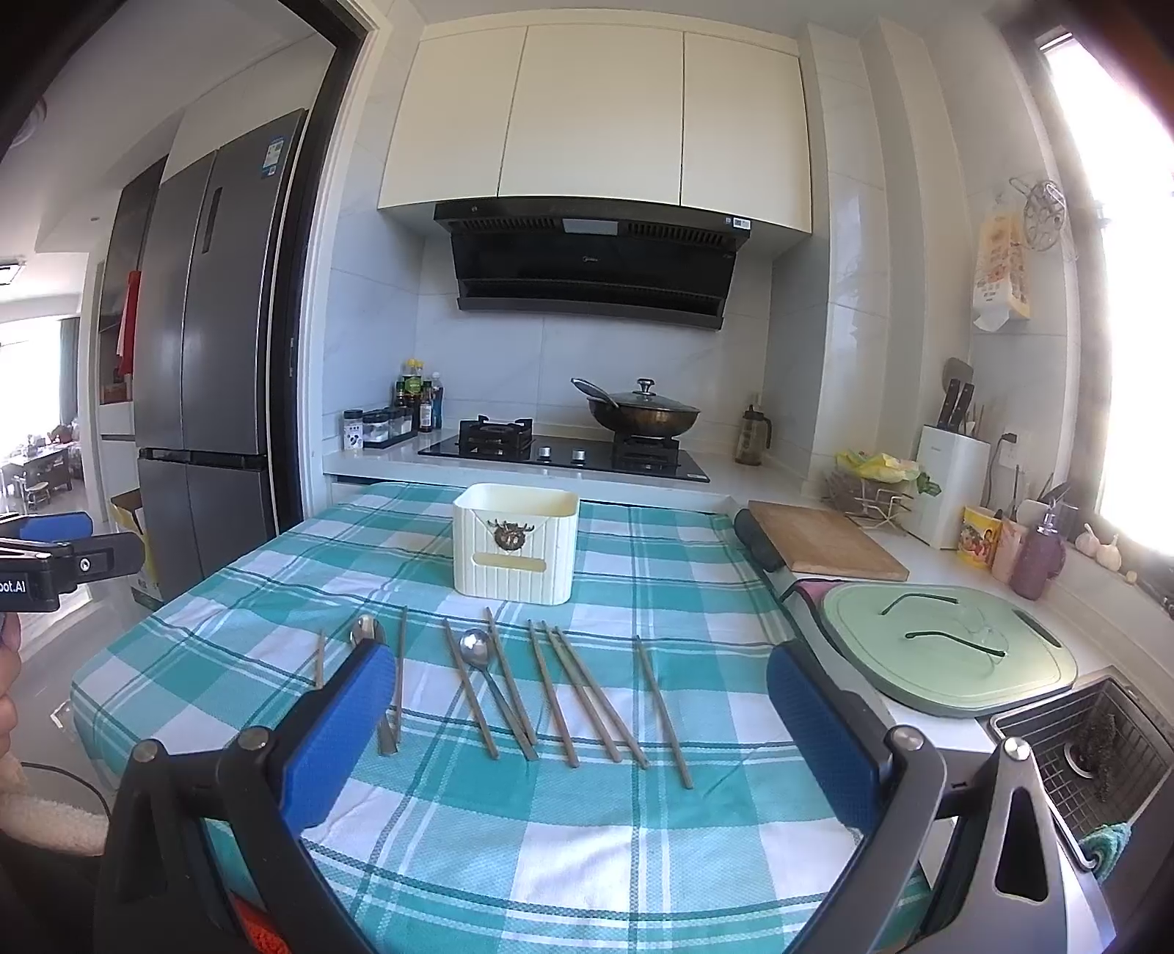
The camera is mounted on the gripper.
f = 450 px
Reading the photo as a north-up map, which of the green lid or the wok would you reach first when walking in from its southern edge?
the green lid
Which way does the green lid slide in the picture if it's pulled toward the wok, left or right?
left
If the wok tows the green lid behind it, which way is the pair heading in the image, left or right?
left
If you pan a magnifier upward starting at the photo's bottom edge, which of the wok or the green lid does it pass over first?
the green lid
